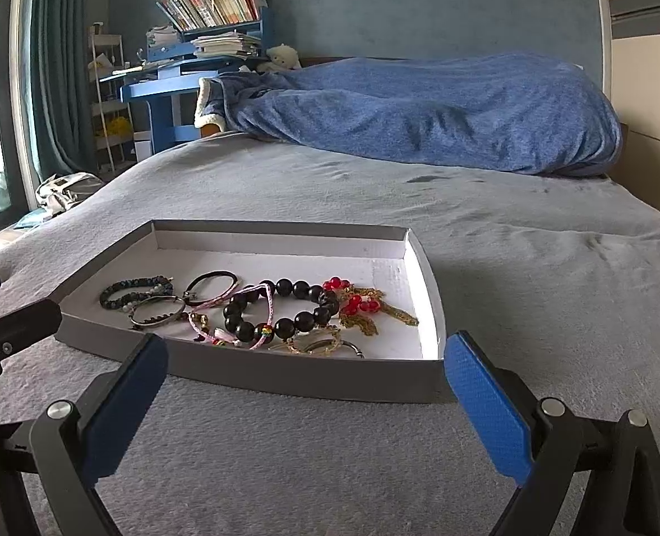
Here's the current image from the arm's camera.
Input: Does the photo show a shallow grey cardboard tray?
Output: Yes
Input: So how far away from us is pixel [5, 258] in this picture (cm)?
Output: Roughly 30.5 cm.
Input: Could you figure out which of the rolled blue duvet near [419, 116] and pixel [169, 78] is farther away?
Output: Pixel [169, 78] is further away.
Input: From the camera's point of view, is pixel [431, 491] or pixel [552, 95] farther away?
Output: pixel [552, 95]
